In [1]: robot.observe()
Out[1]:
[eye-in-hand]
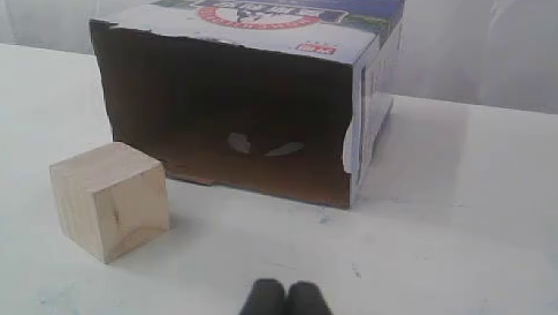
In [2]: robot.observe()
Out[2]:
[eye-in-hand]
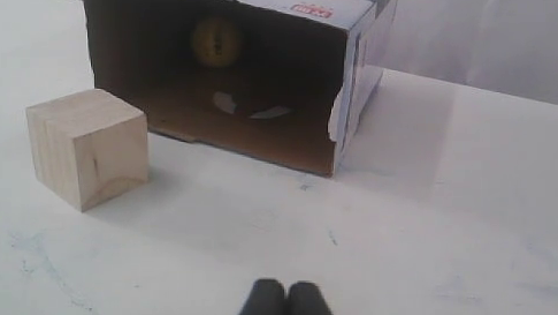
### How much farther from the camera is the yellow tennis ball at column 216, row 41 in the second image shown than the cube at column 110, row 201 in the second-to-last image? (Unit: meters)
0.22 m

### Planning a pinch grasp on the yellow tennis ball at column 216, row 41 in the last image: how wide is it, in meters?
Roughly 0.06 m

